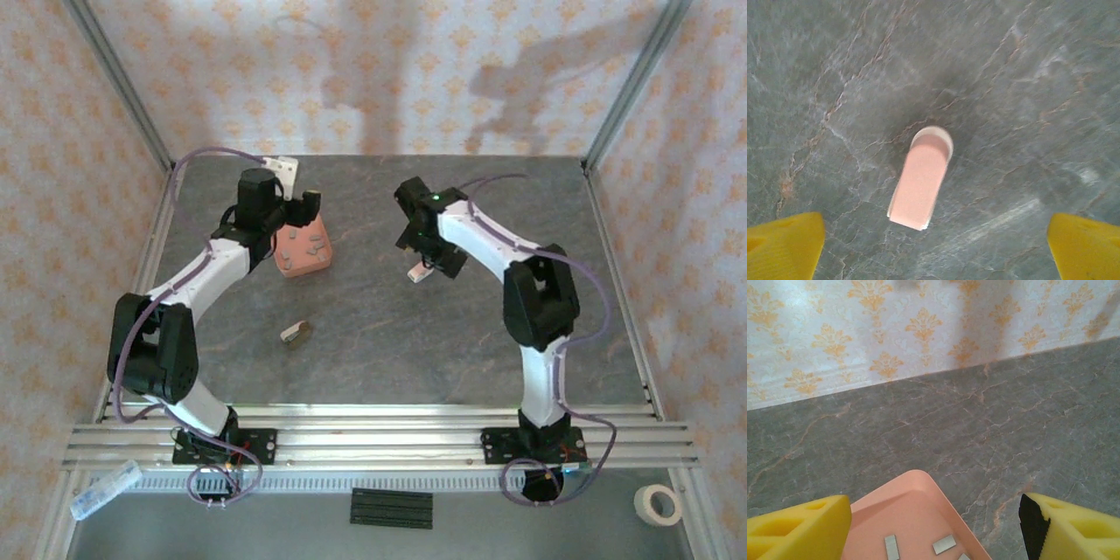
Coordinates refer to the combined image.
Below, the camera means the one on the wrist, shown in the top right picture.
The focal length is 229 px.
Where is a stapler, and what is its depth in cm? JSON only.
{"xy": [921, 178], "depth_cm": 12.3}
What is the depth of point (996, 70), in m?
0.145
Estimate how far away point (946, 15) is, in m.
0.141
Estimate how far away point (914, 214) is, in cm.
13.2
